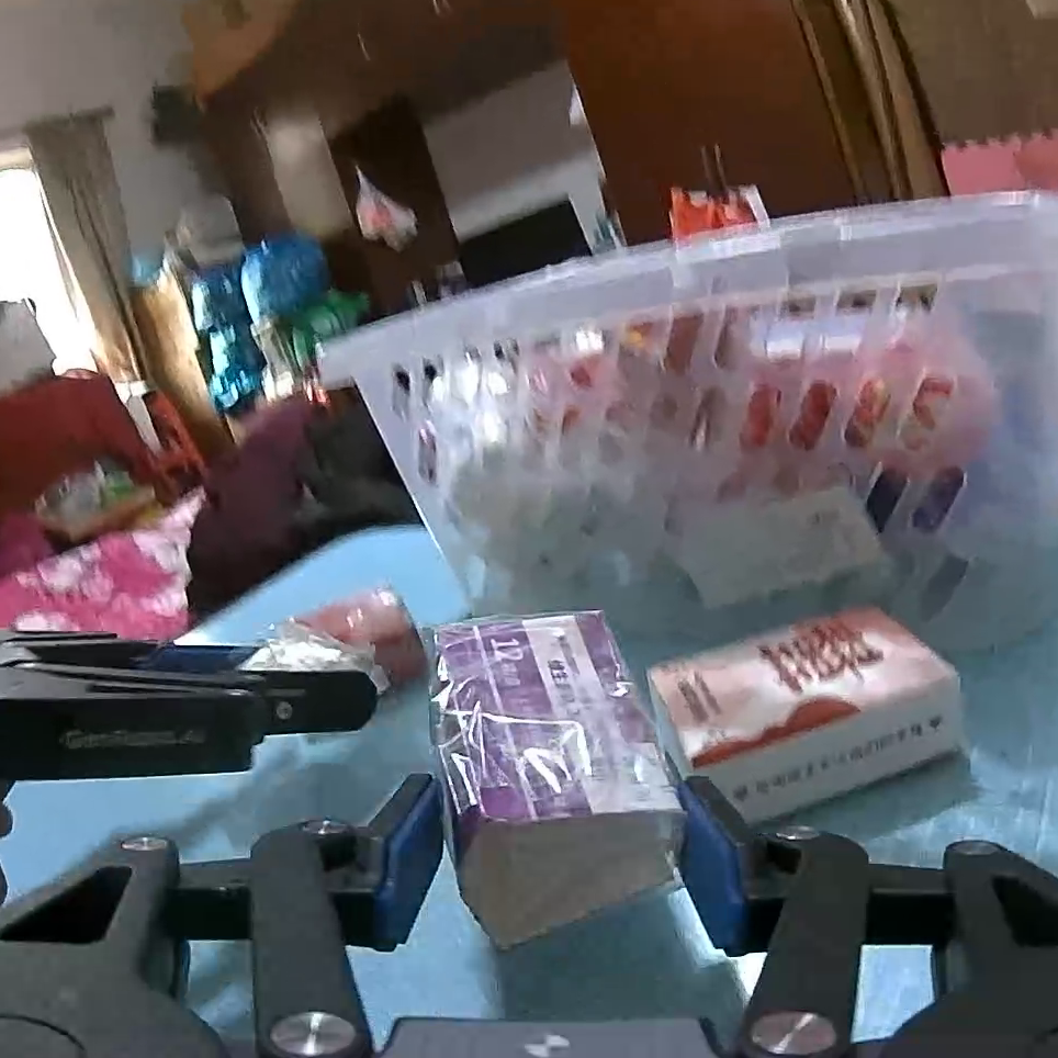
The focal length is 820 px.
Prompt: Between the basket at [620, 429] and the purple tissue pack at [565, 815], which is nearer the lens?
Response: The purple tissue pack

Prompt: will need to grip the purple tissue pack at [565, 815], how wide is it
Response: 3.4cm

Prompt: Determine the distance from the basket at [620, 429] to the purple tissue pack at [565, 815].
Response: 16.2cm

